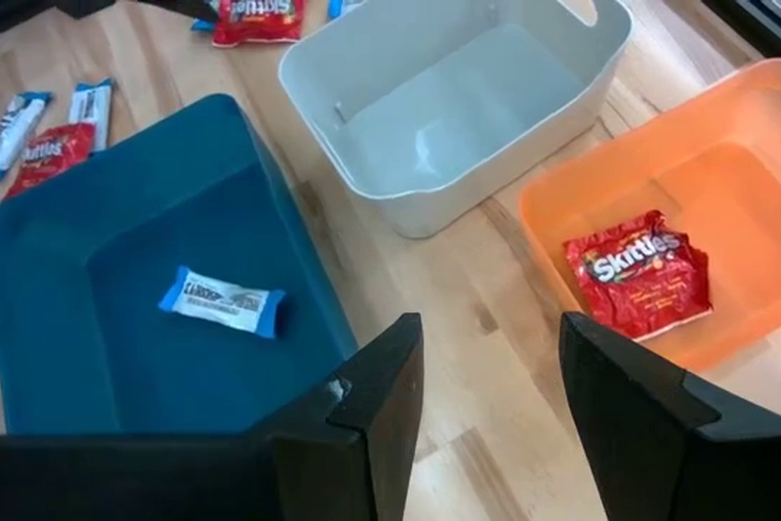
* **hand move to the blue tray at pixel x=116, y=368:** Left by 0.251 meters, down by 0.132 meters, forward by 0.182 meters.
* **the orange tray at pixel x=768, y=172 L-R distance from jaws:** Right by 0.194 meters.
* **approach-axis distance from the gripper tips to the orange tray at pixel x=768, y=172:** 0.213 meters.
